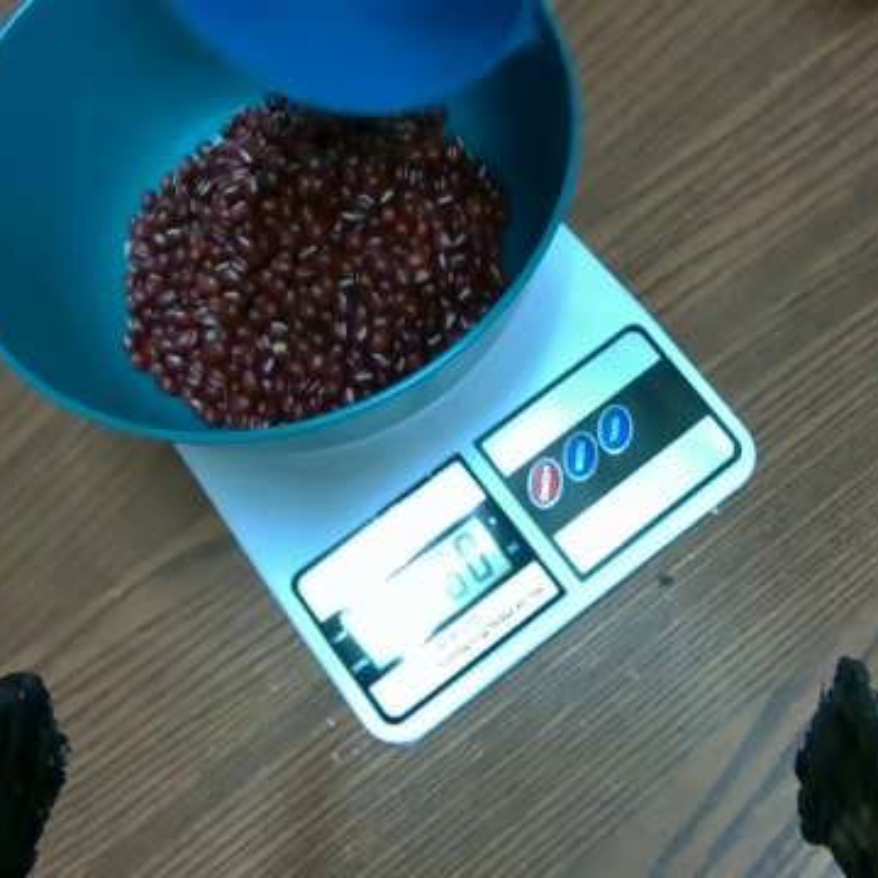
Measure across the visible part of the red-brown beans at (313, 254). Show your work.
Actual size ≈ 12.2 cm
Edge pixels: (158, 389), (450, 137)
Size in the image = sqrt((450 - 158)^2 + (389 - 137)^2) = 386 px
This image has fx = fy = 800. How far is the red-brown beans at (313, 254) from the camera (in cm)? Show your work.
Distance from the camera = focal length * actual size / size in the image = 800 * 12.2 / 386 = 25.3 cm
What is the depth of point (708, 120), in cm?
30.8
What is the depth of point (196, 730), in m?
0.258
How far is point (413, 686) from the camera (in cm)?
24.1
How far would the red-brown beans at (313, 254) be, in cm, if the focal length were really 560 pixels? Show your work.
Distance from the camera = focal length * actual size / size in the image = 560 * 12.2 / 386 = 17.7 cm
